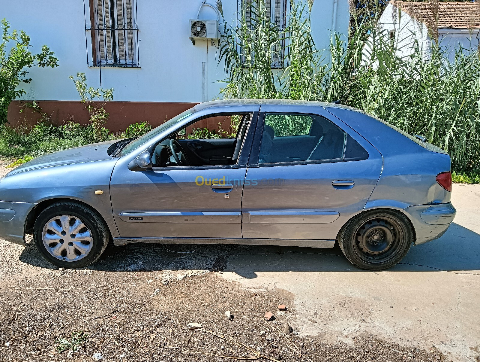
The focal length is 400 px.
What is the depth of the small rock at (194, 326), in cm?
302.3
